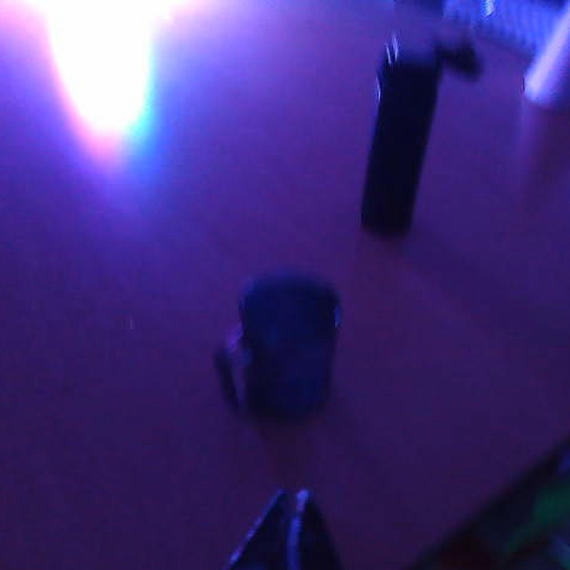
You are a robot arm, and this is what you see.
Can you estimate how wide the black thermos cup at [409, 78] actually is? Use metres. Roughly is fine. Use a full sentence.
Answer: From the image, the width of the black thermos cup at [409, 78] is estimated at 0.06 metres.
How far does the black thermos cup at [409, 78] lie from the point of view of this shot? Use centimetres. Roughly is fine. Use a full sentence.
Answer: The camera is separated from the black thermos cup at [409, 78] by 56 centimetres.
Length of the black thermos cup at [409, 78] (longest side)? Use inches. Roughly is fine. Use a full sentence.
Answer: The estimated length of the black thermos cup at [409, 78] is 8 inches.
